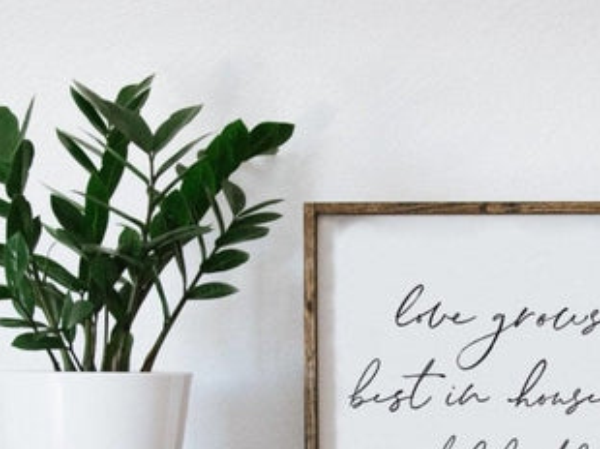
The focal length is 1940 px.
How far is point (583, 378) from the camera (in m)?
1.972
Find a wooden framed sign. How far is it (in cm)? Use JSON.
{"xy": [475, 372], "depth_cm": 198.1}
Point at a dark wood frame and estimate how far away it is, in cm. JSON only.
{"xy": [475, 209], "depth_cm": 197.6}
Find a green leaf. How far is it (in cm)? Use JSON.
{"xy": [120, 119], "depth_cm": 182.0}
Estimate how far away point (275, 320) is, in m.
2.064
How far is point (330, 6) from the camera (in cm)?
206.2
